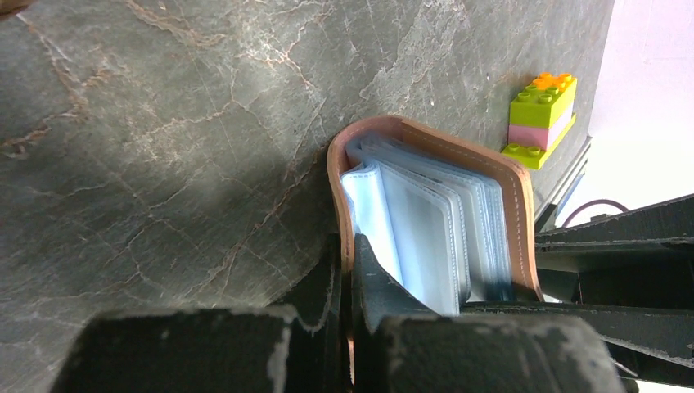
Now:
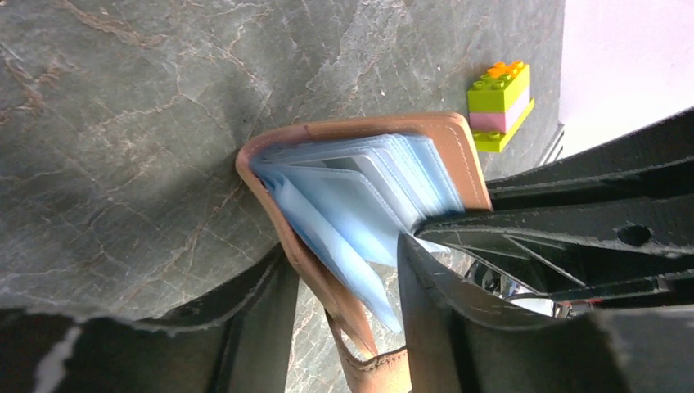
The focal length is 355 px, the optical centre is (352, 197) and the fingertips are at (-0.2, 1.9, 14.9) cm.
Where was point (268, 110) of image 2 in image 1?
[319, 120]
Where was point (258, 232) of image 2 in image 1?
[296, 249]
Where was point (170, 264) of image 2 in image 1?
[206, 284]
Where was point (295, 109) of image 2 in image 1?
[346, 119]
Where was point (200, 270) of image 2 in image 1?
[235, 290]
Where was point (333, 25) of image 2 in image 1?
[394, 28]
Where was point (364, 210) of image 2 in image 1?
[427, 242]
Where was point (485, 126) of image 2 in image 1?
[525, 140]
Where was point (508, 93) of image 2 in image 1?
[555, 109]
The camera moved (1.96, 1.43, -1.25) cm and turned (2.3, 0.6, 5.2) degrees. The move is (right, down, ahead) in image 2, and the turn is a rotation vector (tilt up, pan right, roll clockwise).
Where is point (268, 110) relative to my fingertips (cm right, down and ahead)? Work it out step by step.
In image 1: (319, 120)
Lens distortion: small
Without the rotation = (319, 120) rotated by (-2.3, -0.6, -5.2) degrees = (309, 138)
Shift in x = 309 - 268 = 41 px
Pixels from centre = 309 - 352 = -43 px
Depth = (focal length × move right - pixels from centre × move ahead) / shift = (355 × 1.96 - (-43) × (-1.25)) / 41 = (695.8 - 53.75) / 41 = 642.05 / 41 = 15.7 cm
Right of the camera = (x - centre x) × depth / focal length = (268 - 352) × 15.7 / 355 = -3.7 cm
Down from the camera = (y - centre y) × depth / focal length = (110 - 197) × 15.7 / 355 = -3.8 cm
From the fingertips = (right, down, depth) - fingertips = (-3.7, -3.8, 15.7) - (-0.2, 1.9, 14.9) = (-3.5, -5.7, 0.8) cm
Between the fingers? no
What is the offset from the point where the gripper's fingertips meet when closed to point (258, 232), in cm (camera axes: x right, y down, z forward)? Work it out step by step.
In image 1: (296, 249)
Lens distortion: small
Without the rotation = (296, 249) rotated by (-2.3, -0.6, -5.2) degrees = (297, 269)
Shift in x = 297 - 258 = 39 px
Pixels from centre = 297 - 352 = -55 px
Depth = (focal length × move right - pixels from centre × move ahead) / shift = (355 × 1.96 - (-55) × (-1.25)) / 39 = (695.8 - 68.75) / 39 = 627.05 / 39 = 16.1 cm
Right of the camera = (x - centre x) × depth / focal length = (258 - 352) × 16.1 / 355 = -4.3 cm
Down from the camera = (y - centre y) × depth / focal length = (232 - 197) × 16.1 / 355 = 1.6 cm
From the fingertips = (right, down, depth) - fingertips = (-4.3, 1.6, 16.1) - (-0.2, 1.9, 14.9) = (-4.1, -0.3, 1.2) cm
Between the fingers? maybe
